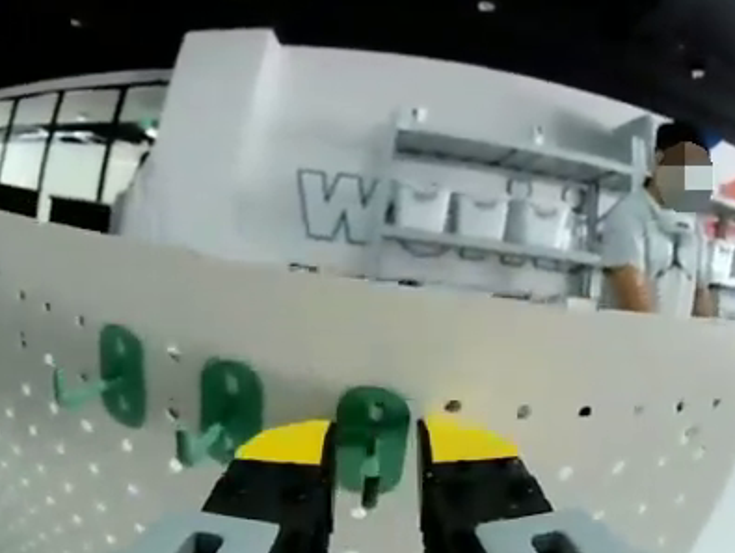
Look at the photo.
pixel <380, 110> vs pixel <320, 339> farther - Pixel <380, 110>.
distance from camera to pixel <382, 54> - 2.5 m.
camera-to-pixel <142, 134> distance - 3.2 m.
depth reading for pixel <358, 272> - 2.6 m.
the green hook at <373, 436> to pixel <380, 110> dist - 2.7 m.
